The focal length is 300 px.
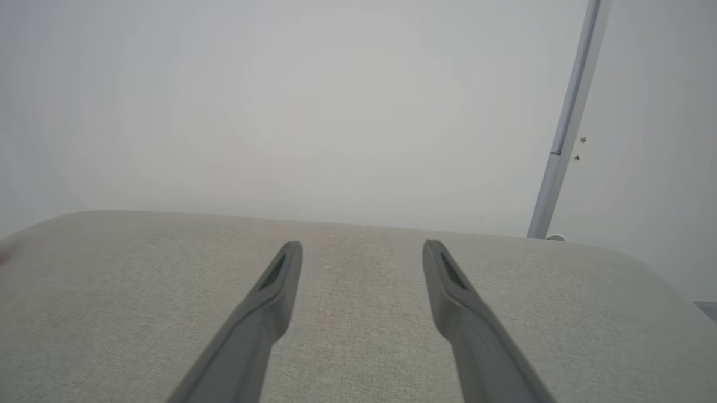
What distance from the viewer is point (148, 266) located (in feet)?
1.259

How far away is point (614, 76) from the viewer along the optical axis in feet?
1.780

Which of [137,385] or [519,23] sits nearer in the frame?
[137,385]

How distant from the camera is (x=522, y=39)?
505 mm

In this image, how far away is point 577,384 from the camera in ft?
0.794

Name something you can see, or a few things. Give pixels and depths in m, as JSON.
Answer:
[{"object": "grey metal pole", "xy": [566, 121], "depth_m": 0.575}, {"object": "white wall", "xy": [308, 91], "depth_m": 0.579}]

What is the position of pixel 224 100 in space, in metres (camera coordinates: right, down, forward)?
(-0.277, -0.207, 0.605)

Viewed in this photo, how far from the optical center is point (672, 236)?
0.646 meters

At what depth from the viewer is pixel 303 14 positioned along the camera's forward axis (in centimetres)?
52.7

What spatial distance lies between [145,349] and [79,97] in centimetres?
67.7

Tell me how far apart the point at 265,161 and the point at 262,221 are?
190 millimetres

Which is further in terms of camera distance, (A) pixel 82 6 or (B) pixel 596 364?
(A) pixel 82 6

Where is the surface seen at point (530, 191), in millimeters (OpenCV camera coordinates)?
(348, -19, 604)

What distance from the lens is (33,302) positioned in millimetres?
329

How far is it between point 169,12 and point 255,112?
241 millimetres

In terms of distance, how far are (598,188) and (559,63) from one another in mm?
292

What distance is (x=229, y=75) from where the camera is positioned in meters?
0.584

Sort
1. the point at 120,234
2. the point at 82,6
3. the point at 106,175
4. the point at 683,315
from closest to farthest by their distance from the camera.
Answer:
the point at 683,315 < the point at 120,234 < the point at 82,6 < the point at 106,175
